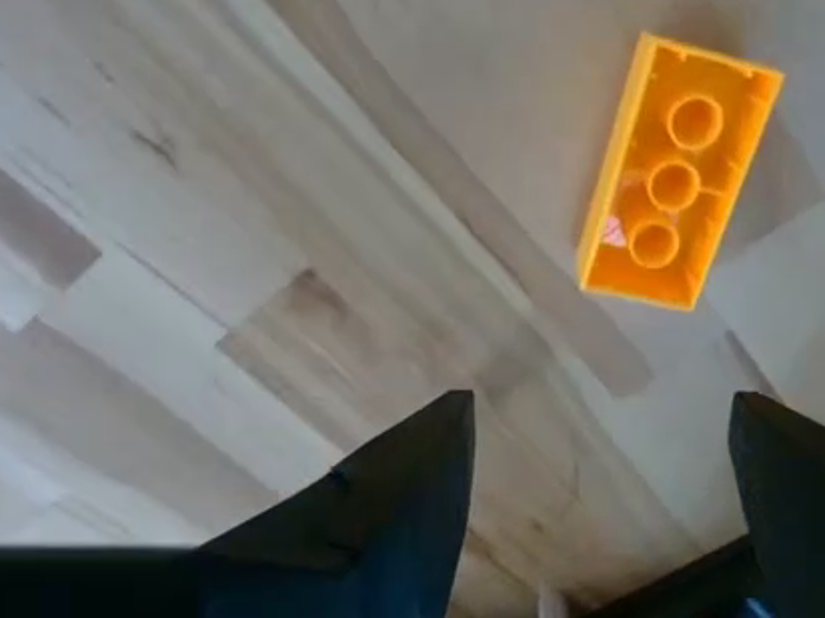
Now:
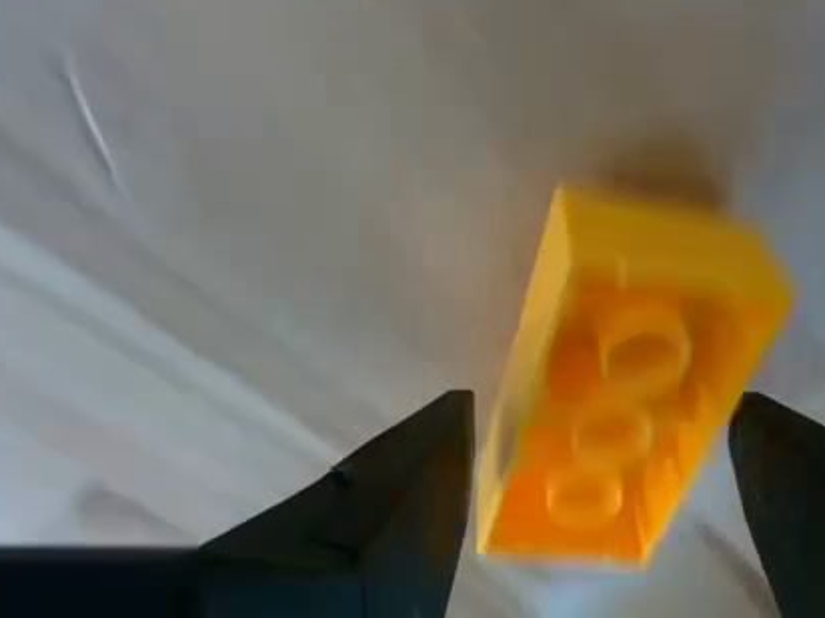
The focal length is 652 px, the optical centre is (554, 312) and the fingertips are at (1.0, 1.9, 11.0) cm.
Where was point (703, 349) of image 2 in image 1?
[731, 121]
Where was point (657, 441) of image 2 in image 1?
[701, 199]
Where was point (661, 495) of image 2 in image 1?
[704, 246]
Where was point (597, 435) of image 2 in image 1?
[663, 186]
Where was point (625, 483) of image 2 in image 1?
[681, 231]
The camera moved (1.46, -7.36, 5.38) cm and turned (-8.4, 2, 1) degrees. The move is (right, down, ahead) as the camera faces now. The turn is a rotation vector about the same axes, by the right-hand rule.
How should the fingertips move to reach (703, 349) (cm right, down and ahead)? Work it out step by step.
In image 1: (731, 121)
Lens distortion: small
With the camera's turn undone = (731, 121) rotated by (8.4, -2, -1) degrees = (712, 11)
Parallax in y = 11 - 349 = -338 px
Pixels from centre = 11 - 312 = -301 px
Depth = (focal length * move down - pixels from centre * move ahead) / parallax = (652 * (-7.36) - (-301) * 5.38) / (-338) = (-4798.72 - (-1619.38)) / (-338) = -3179.34 / (-338) = 9.4 cm
Right of the camera = (x - centre x) * depth / focal length = (703 - 554) * 9.4 / 652 = 2.1 cm
Down from the camera = (y - centre y) * depth / focal length = (349 - 312) * 9.4 / 652 = 0.5 cm
From the fingertips = (right, down, depth) - fingertips = (2.1, 0.5, 9.4) - (1.0, 1.9, 11.0) = (1.1, -1.4, -1.6) cm
Between the fingers? no
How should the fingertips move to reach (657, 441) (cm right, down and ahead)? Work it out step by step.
In image 1: (701, 199)
Lens distortion: small
With the camera's turn undone = (701, 199) rotated by (8.4, -2, -1) degrees = (679, 96)
Parallax in y = 96 - 441 = -345 px
Pixels from centre = 96 - 312 = -216 px
Depth = (focal length * move down - pixels from centre * move ahead) / parallax = (652 * (-7.36) - (-216) * 5.38) / (-345) = (-4798.72 - (-1162.08)) / (-345) = -3636.64 / (-345) = 10.5 cm
Right of the camera = (x - centre x) * depth / focal length = (657 - 554) * 10.5 / 652 = 1.7 cm
Down from the camera = (y - centre y) * depth / focal length = (441 - 312) * 10.5 / 652 = 2.1 cm
From the fingertips = (right, down, depth) - fingertips = (1.7, 2.1, 10.5) - (1.0, 1.9, 11.0) = (0.7, 0.2, -0.5) cm
Between the fingers? yes
